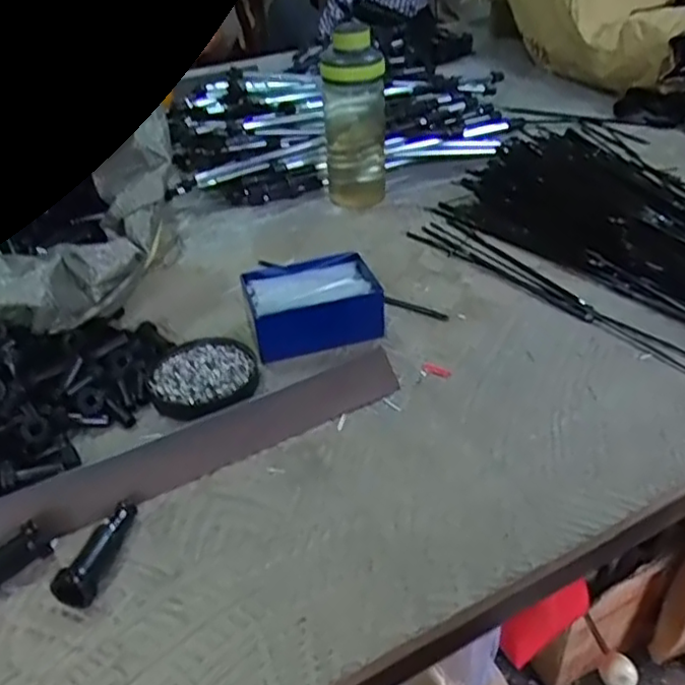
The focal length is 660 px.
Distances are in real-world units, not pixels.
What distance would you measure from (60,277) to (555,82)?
1102 mm

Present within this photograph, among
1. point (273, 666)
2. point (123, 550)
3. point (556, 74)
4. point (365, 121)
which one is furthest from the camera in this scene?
point (556, 74)

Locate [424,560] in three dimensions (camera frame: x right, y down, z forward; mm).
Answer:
(47, 126, 380)

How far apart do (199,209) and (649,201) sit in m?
0.52

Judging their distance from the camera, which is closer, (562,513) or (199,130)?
(562,513)

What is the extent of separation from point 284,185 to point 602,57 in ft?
2.35

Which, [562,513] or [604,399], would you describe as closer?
[562,513]

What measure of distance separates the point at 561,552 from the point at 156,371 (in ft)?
1.08

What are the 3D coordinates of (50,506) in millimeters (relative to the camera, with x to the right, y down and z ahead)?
(-182, 102, 412)

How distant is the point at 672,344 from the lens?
20.93 inches

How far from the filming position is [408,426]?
0.47 m

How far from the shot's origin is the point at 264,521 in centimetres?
41.2

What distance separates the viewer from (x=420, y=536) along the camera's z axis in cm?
39.6

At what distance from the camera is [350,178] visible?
2.652ft

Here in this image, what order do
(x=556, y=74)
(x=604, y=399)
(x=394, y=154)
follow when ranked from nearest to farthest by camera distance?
(x=604, y=399)
(x=394, y=154)
(x=556, y=74)

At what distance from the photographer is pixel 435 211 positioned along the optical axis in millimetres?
787

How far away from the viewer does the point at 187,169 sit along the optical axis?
34.69 inches

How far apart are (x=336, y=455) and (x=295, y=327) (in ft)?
0.43

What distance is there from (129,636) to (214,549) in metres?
0.07

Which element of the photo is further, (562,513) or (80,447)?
(80,447)

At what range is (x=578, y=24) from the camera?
47.80 inches

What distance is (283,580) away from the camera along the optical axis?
0.38 metres

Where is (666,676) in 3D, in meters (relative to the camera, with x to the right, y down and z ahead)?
(0.533, 0.549, 1.085)
